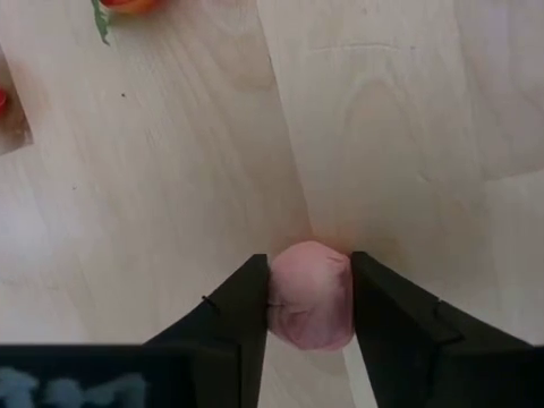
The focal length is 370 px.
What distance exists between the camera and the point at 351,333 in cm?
9.9

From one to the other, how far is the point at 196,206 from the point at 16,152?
3.02 inches

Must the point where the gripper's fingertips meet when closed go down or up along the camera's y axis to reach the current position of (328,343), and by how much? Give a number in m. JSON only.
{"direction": "down", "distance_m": 0.018}

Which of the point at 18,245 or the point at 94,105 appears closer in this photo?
the point at 94,105

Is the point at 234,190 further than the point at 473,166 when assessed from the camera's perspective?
Yes

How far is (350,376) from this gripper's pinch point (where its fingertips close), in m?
0.04

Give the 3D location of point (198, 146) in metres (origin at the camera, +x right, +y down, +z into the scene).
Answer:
(-0.022, -0.018, 0.112)

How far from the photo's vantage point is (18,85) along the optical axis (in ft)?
0.42

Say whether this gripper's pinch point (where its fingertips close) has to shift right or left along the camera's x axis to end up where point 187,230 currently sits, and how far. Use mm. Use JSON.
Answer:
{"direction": "left", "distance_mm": 39}

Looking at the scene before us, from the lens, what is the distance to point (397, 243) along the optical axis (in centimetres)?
10.1

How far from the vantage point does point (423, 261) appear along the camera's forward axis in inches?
3.95

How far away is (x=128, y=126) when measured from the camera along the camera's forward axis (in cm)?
11.8

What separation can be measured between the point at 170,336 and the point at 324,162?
0.203ft

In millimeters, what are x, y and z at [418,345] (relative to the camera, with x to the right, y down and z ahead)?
(25, 24, 63)

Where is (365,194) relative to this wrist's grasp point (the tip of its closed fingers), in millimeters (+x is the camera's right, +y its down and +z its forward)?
(15, -22, -9)

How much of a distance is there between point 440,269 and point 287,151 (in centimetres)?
5.3

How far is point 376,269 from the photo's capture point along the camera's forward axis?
0.09m

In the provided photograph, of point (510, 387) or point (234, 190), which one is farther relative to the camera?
point (234, 190)

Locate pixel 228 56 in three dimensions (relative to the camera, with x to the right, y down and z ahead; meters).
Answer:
(-0.012, -0.041, 0.102)

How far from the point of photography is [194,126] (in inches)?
4.37

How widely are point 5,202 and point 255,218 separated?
0.350ft

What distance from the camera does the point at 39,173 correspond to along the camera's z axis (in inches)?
5.33

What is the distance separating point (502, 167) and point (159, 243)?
105 mm

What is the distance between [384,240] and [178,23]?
85 mm

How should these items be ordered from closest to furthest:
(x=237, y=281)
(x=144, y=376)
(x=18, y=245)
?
(x=144, y=376), (x=237, y=281), (x=18, y=245)

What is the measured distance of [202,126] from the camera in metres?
0.11

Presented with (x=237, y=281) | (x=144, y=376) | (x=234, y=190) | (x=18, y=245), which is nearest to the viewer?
(x=144, y=376)
